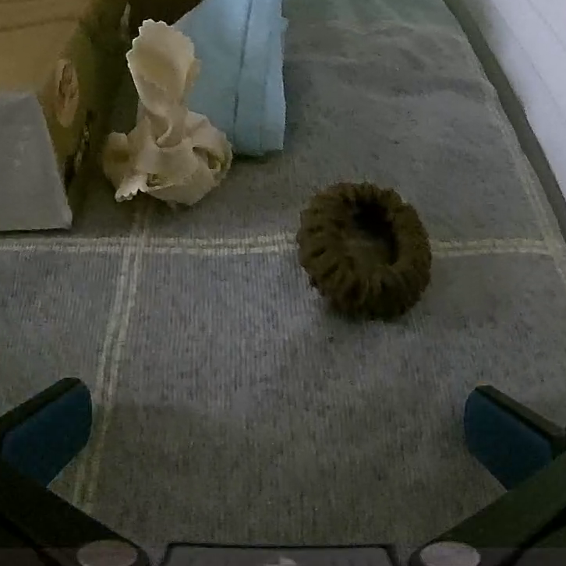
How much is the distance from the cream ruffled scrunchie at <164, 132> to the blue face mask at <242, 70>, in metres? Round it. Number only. 0.06
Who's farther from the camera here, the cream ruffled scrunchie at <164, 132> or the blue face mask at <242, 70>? blue face mask
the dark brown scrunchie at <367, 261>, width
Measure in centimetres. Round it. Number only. 4
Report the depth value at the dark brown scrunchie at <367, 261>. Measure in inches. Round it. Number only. 6
